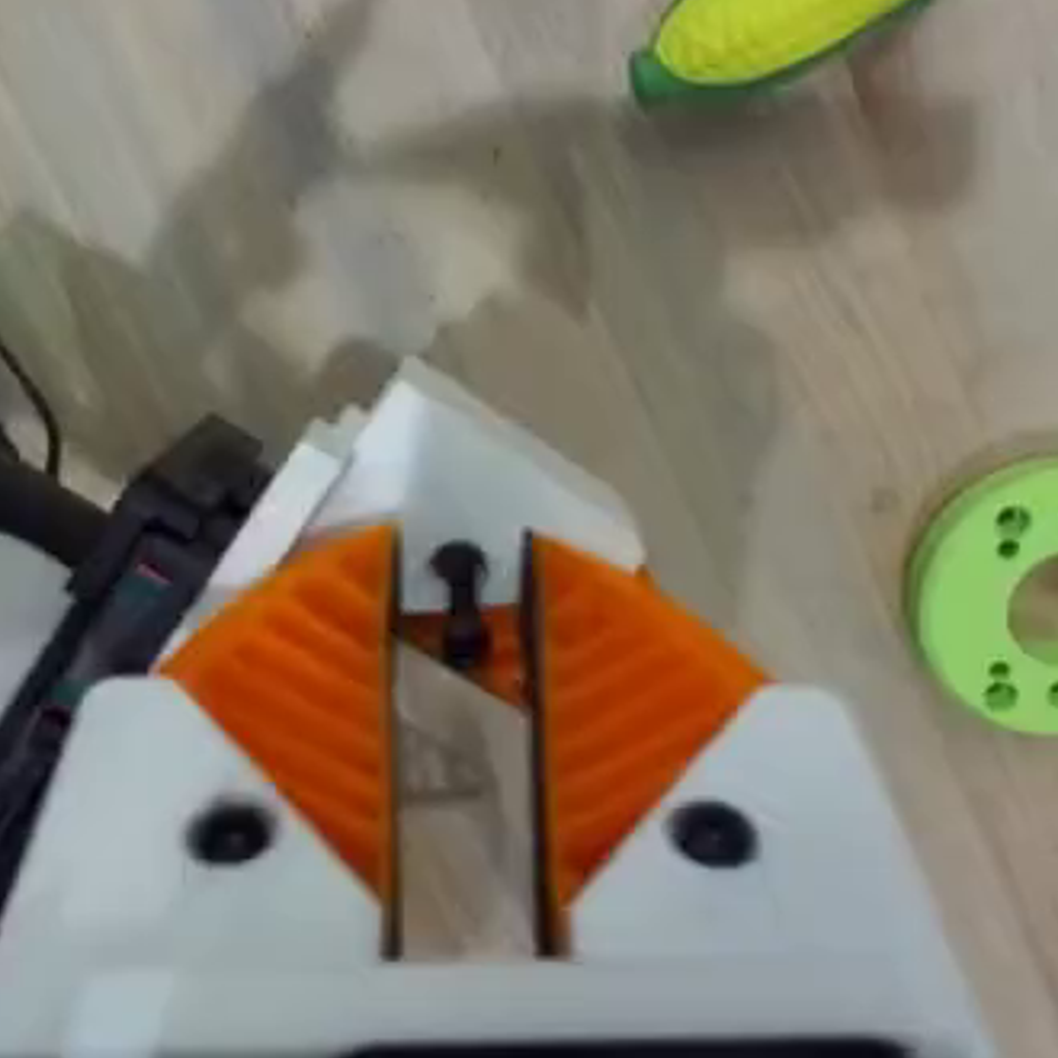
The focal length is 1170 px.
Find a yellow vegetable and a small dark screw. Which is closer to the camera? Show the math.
Yellow vegetable: at (783, 24), depth ≈ 30.7 cm
Small dark screw: at (460, 581), depth ≈ 19.7 cm
Depths: 19.7 < 30.7
Closer: small dark screw
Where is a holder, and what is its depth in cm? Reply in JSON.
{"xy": [957, 617], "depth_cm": 36.3}
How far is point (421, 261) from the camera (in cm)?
36.3
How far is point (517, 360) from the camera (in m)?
0.369
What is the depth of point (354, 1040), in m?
0.078
